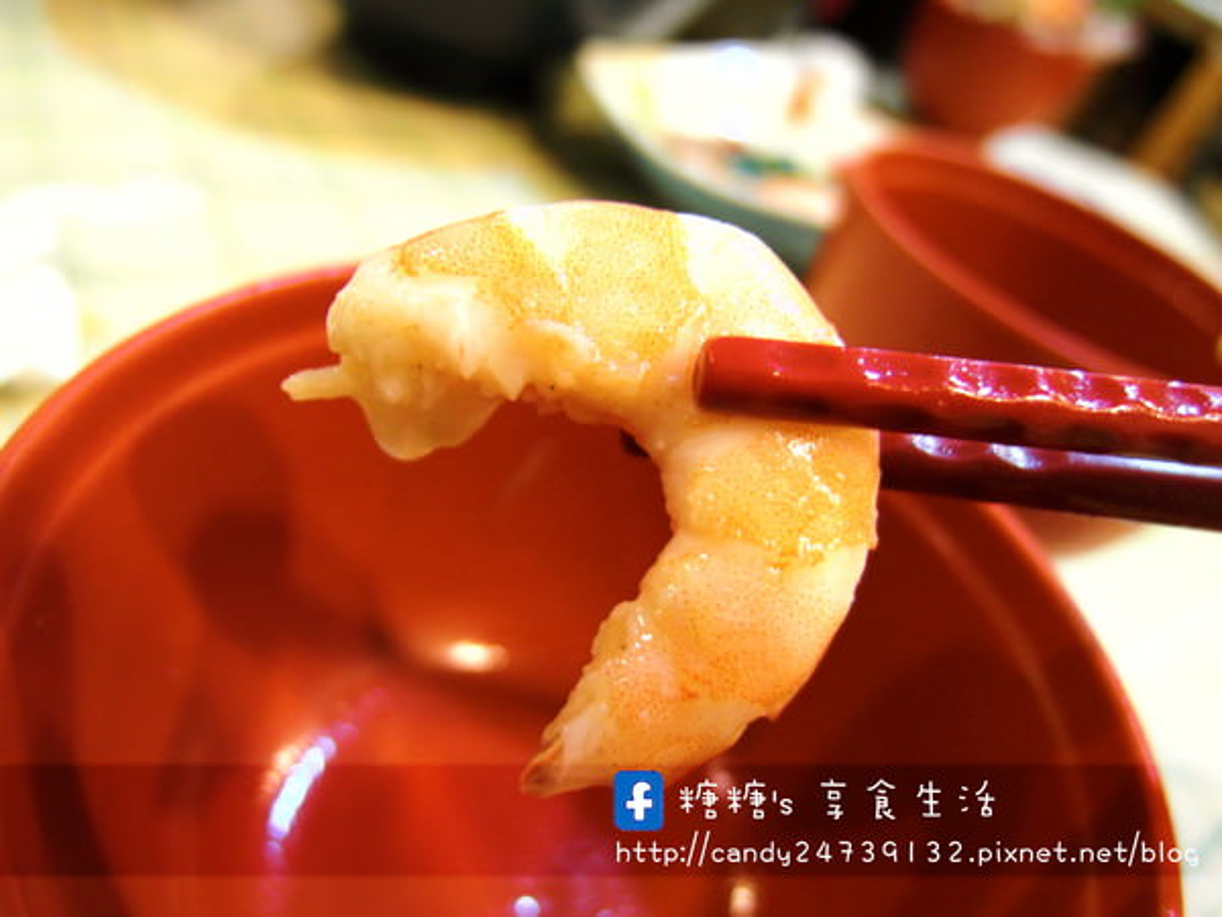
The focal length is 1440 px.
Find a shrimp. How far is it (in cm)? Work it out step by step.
Pixel: (636, 378)
Endpoints: (477, 219), (791, 695)
Size in the image = sqrt((791 - 477)^2 + (695 - 219)^2) = 570 px
True size ≈ 4.5 cm
Distance = focal length * true size / size in the image = 1440 * 4.5 / 570 = 11.4 cm
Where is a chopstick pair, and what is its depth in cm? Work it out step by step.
Pixel: (996, 424)
Endpoints: (699, 367), (1220, 469)
Size in the image = sqrt((1220 - 699)^2 + (469 - 367)^2) = 531 px
True size ≈ 4.3 cm
Distance = focal length * true size / size in the image = 1440 * 4.3 / 531 = 11.7 cm
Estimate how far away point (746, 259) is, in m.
0.121
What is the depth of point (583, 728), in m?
0.107
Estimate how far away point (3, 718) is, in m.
0.115
